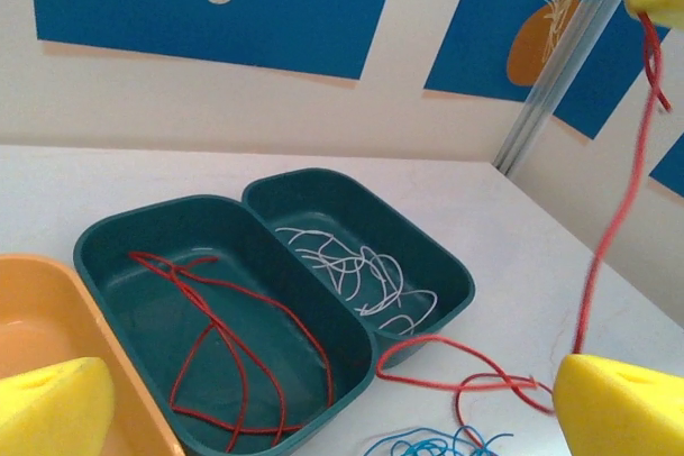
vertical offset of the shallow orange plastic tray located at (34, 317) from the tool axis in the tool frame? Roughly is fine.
The up/down move of the end effector in its own frame that lines it up with the shallow orange plastic tray located at (34, 317) is 15 cm down.
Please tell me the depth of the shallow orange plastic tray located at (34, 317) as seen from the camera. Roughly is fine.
About 34 cm from the camera.
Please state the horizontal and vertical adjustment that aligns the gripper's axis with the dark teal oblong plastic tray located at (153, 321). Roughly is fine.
Move the gripper 15 cm to the left and 17 cm down.
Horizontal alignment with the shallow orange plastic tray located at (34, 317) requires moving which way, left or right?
Left, no doubt.
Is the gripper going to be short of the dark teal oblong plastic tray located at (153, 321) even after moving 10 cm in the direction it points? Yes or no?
Yes
